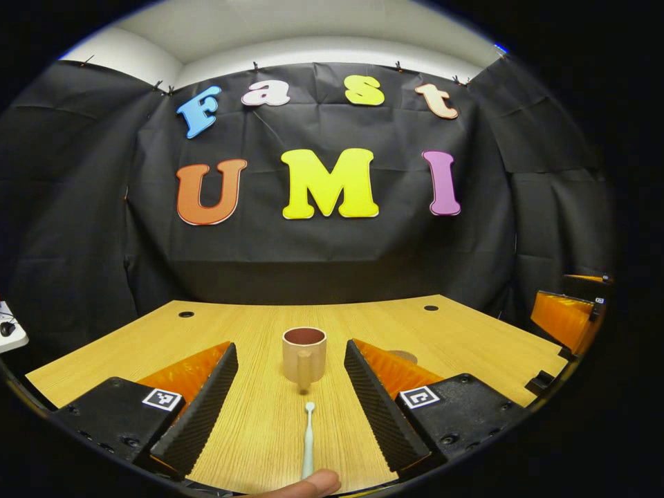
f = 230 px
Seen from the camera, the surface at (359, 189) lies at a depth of 770mm.
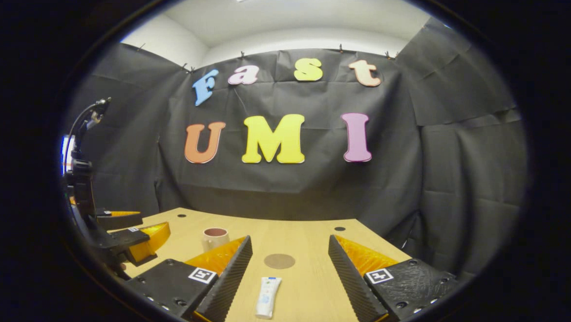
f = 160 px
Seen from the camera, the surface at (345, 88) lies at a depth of 835mm.
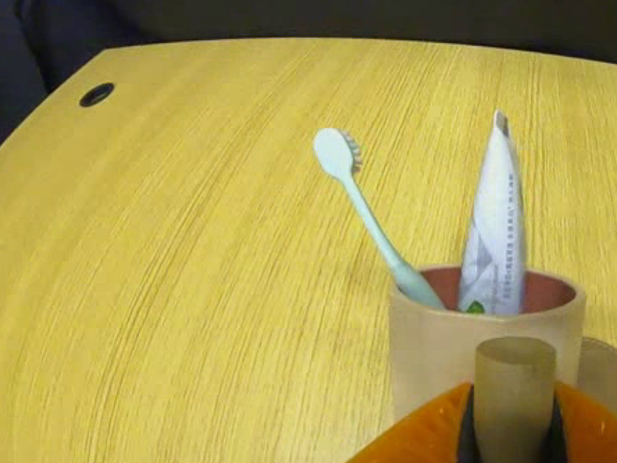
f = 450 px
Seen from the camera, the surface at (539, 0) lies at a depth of 398mm.
